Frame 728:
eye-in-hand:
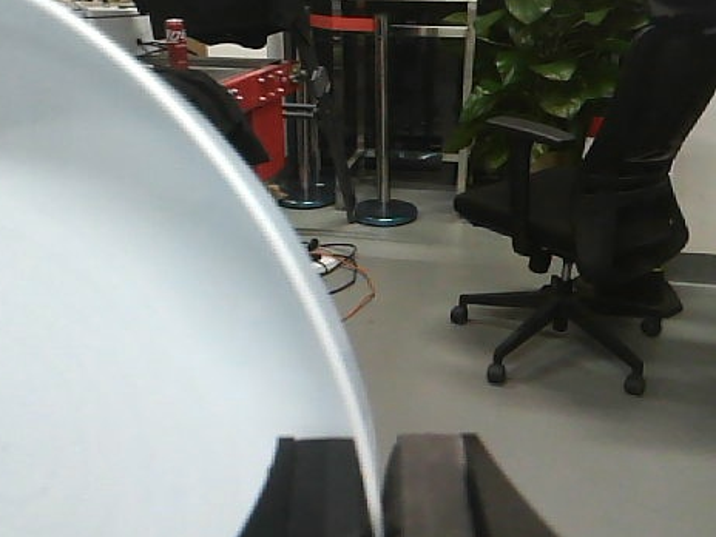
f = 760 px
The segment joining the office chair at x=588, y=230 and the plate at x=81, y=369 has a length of 196cm.
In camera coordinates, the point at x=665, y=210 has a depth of 217cm.
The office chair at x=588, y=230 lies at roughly 199cm from the camera.
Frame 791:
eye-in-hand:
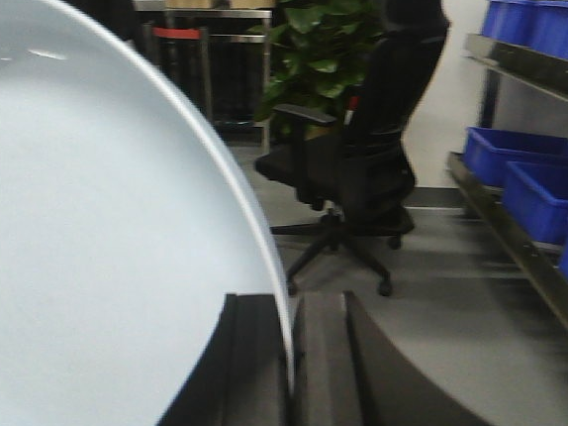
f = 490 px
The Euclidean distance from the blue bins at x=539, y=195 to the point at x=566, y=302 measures 41cm.
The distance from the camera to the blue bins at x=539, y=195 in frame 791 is 165cm.
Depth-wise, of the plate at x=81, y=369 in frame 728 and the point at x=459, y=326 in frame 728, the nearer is the plate at x=81, y=369 in frame 728.
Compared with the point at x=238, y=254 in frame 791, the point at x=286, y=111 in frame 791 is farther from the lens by 154cm.
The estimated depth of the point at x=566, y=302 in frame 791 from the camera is 139cm.
